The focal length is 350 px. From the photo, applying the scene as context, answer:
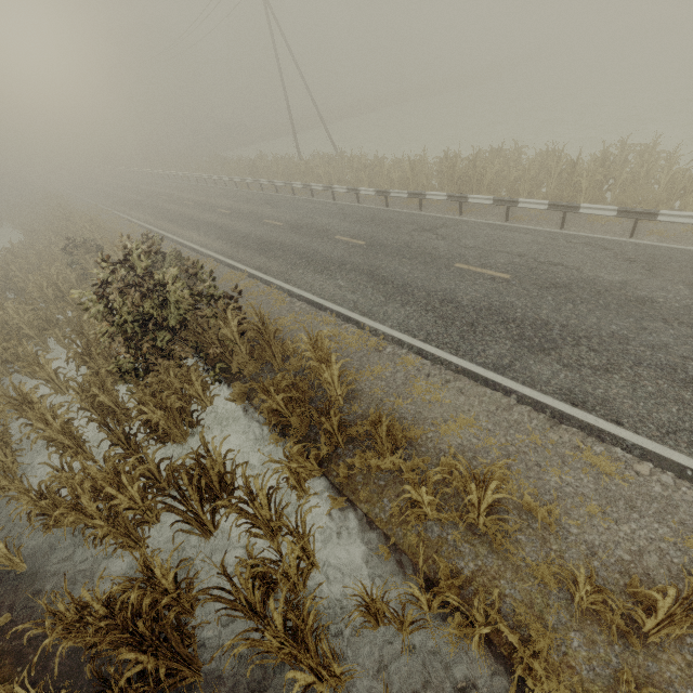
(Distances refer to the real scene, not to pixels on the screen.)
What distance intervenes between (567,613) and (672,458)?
298 cm

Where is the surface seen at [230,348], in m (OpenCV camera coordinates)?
(-3.02, 0.04, 9.00)

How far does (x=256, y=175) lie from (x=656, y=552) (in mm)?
30415

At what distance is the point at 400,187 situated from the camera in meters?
18.2

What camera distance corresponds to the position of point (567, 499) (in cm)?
535

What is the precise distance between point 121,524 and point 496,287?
9949mm

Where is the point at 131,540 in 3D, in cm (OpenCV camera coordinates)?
(-374, 338, 603)

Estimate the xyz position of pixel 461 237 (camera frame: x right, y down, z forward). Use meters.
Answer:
(4.15, -3.92, 12.48)

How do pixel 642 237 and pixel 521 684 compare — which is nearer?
pixel 521 684

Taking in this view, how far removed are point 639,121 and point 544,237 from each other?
67.6 feet

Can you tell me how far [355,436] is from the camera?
703 centimetres

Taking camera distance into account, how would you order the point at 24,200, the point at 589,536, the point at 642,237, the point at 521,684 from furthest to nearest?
the point at 24,200 → the point at 642,237 → the point at 589,536 → the point at 521,684

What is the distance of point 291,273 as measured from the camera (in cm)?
1305

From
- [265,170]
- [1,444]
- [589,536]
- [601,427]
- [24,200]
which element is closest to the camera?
[589,536]

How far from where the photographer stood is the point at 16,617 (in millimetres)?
5805

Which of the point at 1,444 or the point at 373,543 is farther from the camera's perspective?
the point at 1,444

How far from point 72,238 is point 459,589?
75.0ft

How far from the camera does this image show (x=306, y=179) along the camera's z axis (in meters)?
22.3

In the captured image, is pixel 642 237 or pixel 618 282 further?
pixel 642 237

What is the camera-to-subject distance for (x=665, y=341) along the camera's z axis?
700cm

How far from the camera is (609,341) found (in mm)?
7309
